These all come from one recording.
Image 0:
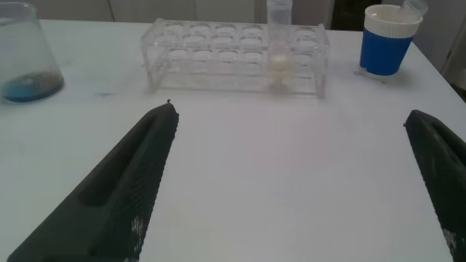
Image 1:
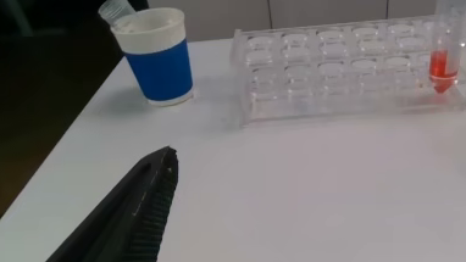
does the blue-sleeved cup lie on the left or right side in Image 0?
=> right
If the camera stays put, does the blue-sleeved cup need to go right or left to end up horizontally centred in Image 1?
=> right
